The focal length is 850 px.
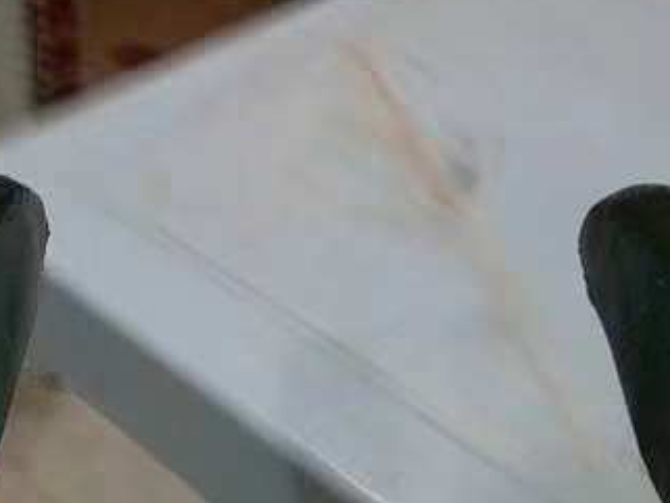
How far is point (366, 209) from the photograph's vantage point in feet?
0.805

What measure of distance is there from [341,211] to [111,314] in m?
0.075

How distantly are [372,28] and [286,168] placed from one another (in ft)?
0.359

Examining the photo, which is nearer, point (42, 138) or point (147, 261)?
point (147, 261)

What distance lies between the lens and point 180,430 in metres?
0.194

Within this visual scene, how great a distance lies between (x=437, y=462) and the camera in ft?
0.599

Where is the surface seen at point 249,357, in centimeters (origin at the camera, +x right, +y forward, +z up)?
(-2.0, 19.7, -2.4)

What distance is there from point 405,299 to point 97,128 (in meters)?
0.115

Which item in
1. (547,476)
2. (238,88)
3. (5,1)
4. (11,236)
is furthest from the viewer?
(5,1)

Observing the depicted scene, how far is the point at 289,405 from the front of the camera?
18.8 cm

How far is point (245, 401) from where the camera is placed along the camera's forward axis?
0.187m

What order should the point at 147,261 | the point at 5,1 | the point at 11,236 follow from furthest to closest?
the point at 5,1 → the point at 147,261 → the point at 11,236

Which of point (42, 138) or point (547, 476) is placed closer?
point (547, 476)

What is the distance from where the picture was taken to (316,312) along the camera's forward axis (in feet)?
0.693

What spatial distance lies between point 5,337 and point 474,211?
181mm

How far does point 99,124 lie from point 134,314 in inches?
3.39

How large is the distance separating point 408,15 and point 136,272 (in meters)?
0.192

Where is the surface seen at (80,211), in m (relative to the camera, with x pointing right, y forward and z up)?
(-0.071, 0.229, 0.011)

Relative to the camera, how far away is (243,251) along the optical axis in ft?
0.739

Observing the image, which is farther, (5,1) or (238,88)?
(5,1)

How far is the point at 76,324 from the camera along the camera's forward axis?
20.5 cm

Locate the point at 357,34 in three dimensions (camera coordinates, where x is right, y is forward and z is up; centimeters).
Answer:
(0.9, 33.3, 8.7)

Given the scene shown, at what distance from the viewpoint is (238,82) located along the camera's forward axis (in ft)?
0.960
